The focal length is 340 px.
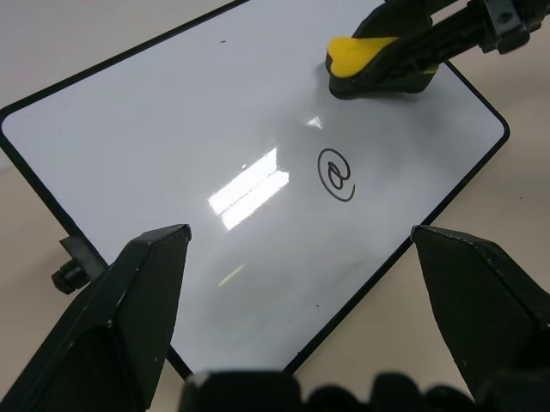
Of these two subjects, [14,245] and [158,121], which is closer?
[14,245]

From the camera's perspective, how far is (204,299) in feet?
0.54

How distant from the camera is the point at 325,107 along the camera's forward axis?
22.0 cm

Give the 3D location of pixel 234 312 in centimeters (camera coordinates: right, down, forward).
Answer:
(-2.0, 5.1, 16.7)

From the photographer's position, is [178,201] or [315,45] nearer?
[178,201]

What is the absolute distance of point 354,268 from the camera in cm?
18.8

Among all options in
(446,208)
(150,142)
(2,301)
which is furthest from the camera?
(446,208)

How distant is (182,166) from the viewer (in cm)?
18.5

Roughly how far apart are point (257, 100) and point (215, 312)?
127 millimetres

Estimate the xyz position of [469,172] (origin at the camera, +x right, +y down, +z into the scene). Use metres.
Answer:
(0.133, -0.024, 0.230)

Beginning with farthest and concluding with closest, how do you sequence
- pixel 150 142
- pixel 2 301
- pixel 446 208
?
pixel 446 208, pixel 150 142, pixel 2 301

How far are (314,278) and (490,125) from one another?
0.604 feet

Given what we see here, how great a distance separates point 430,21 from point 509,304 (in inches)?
8.30

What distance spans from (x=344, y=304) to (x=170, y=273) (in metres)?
0.12

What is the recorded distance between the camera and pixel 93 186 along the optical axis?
0.555ft

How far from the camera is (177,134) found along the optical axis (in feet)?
0.62

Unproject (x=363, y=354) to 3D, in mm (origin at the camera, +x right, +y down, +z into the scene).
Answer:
(45, 75, 172)

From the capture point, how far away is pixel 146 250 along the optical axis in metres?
0.07

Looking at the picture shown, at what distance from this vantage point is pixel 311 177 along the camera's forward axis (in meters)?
0.20

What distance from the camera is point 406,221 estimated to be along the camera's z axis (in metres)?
0.21

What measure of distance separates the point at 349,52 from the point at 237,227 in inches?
5.10

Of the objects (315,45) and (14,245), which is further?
(315,45)

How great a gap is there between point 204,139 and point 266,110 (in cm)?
4.4
